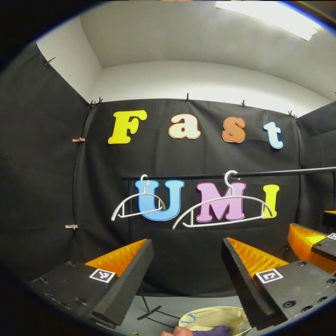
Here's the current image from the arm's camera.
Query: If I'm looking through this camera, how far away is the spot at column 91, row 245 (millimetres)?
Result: Around 890 millimetres.
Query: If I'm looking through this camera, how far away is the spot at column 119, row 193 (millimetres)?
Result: Around 960 millimetres.
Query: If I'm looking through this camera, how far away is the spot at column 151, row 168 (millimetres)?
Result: Around 982 millimetres.
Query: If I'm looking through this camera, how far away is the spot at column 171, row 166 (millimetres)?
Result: Around 978 millimetres.
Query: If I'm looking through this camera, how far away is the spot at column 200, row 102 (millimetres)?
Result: Around 1066 millimetres.
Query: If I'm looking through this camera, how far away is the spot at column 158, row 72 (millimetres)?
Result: Around 1442 millimetres.
